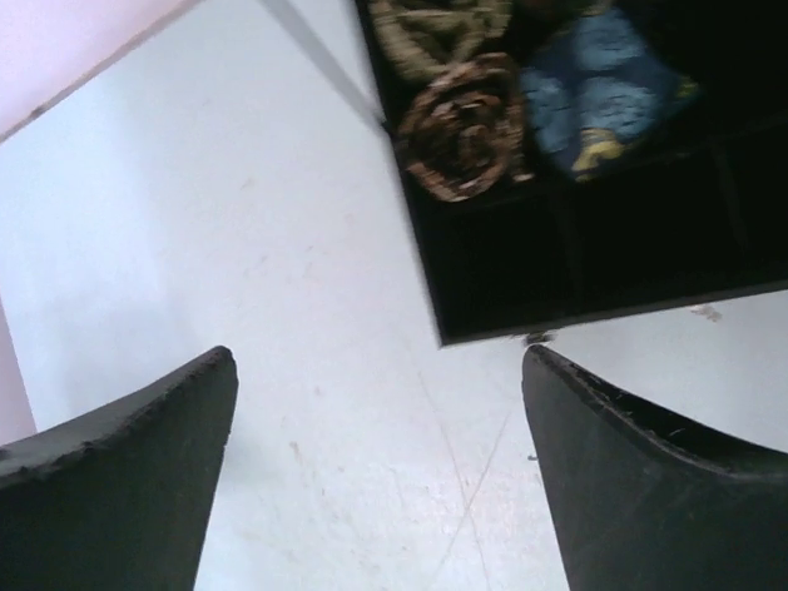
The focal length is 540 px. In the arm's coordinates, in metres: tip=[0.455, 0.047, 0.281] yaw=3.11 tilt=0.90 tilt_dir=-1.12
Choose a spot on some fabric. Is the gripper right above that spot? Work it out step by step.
Fabric: pixel (601, 89)
Going straight down, the gripper lands at: (559, 283)
Error right in the image ≈ 0.030 m
Error up in the image ≈ 0.103 m
Image right, in the arm's axes = (cos(yaw), sin(yaw)) = (cos(3.11), sin(3.11)) = (-1.000, 0.032)
Image up, in the arm's axes = (-sin(yaw), cos(yaw)) = (-0.032, -1.000)
Move = error right × image right + error up × image up = 0.030 × (-1.000, 0.032) + 0.103 × (-0.032, -1.000) = (-0.033, -0.102) m
New position = tip + move = (0.455, 0.047) + (-0.033, -0.102) = (0.422, -0.055) m
Distance to move = √((-0.033)² + (-0.102)²) = 0.107 m
Lined up (within 0.02 m)? 0.107 ≥ 0.02, so no
